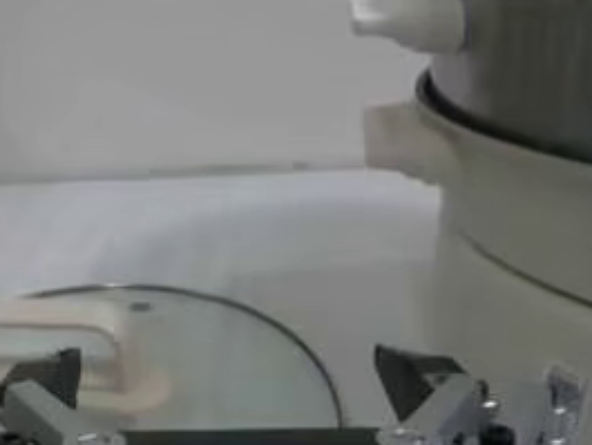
Query: Please report the distance between the lens and the spot at [535, 213]. Answer in inches. Answer in a sentence.
Result: It's roughly 11.7 inches from the lens.
Query: How much more depth does the spot at [231, 182] have than the spot at [166, 408]? Answer in inches. Answer in a sentence.
Result: It's 12.1 inches deeper.
Query: does the camera sit more than 57 inches from the spot at [313, 77]
Result: no
Query: Find the depth of the spot at [177, 27]. Answer in inches. Answer in a sentence.
Result: That's 25.9 inches.
Query: Depth to the spot at [108, 27], please. Answer in inches. Answer in a sentence.
Result: That's 25.8 inches.
Query: Checking: how far is the spot at [197, 45] from my camera right now? Answer in inches. Answer in a sentence.
Result: That's 26.2 inches.
